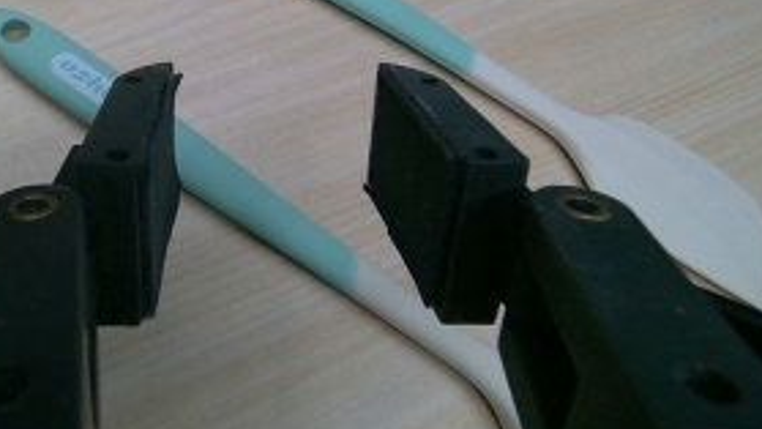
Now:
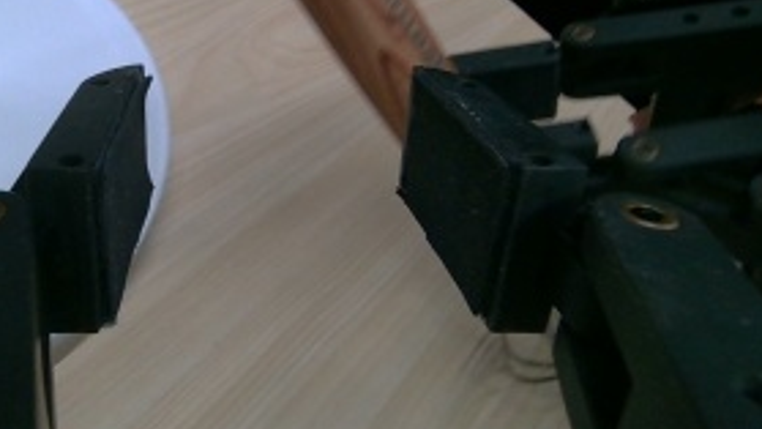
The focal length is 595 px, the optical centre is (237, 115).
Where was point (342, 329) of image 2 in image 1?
out of view
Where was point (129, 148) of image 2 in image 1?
on the gripper
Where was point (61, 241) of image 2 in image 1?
on the gripper
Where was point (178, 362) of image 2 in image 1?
[737, 21]
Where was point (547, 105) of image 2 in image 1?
moved
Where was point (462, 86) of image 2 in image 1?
on the gripper
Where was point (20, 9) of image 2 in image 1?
out of view
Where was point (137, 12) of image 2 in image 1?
out of view
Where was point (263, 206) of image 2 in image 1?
out of view
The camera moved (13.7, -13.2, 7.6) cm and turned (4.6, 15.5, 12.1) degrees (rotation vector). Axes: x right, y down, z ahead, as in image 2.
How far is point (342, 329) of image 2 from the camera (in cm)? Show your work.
Match in image 1: out of view, so can't triangulate
Depth ~ 22.7 cm
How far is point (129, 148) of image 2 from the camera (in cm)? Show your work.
Match in image 1: it moves with the camera, so can't triangulate
Depth ~ 9.2 cm
